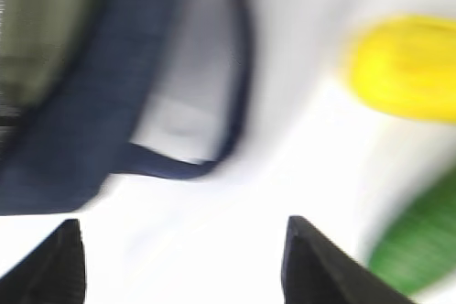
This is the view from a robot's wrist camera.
Given the gripper's current pointing direction, how far ahead of the fingertips is the cucumber near [429, 226]?
1. 0.08 m
2. 0.14 m
3. 0.25 m
=> 1
How far should you strafe to line up with the cucumber near [429, 226]?
1. right 0.12 m
2. left 0.12 m
=> 1
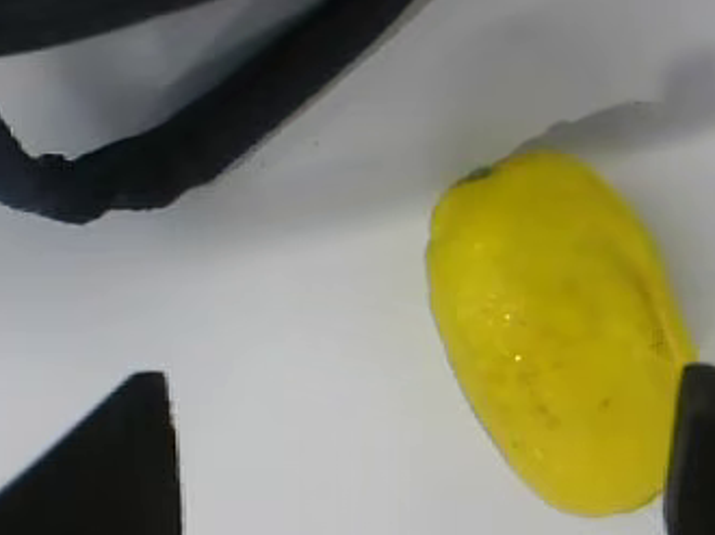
Given the gripper's current pointing direction, how far ahead of the fingertips is the lemon near [557, 334]?
1. 0.04 m
2. 0.06 m
3. 0.02 m
=> 2
How far should you strafe to line up with the lemon near [557, 334]?
1. right 0.03 m
2. left 0.03 m
=> 1
